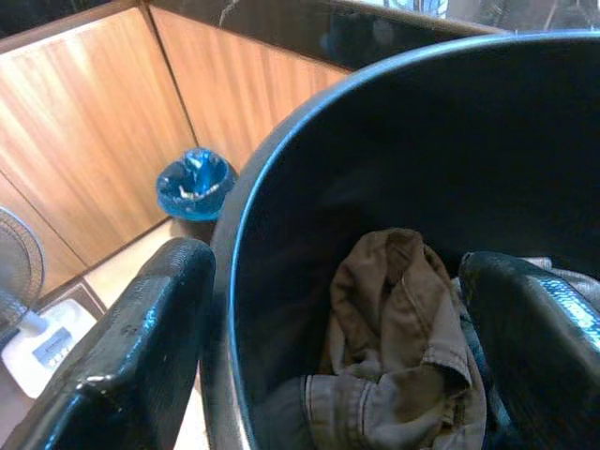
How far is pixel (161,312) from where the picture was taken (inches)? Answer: 2.7 in.
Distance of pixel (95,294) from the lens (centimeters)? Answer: 103.0 cm.
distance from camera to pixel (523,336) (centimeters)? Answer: 7.3 cm.
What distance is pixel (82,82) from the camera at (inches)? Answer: 34.1 in.
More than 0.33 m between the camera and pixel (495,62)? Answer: No.
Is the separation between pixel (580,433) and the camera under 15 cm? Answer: Yes.
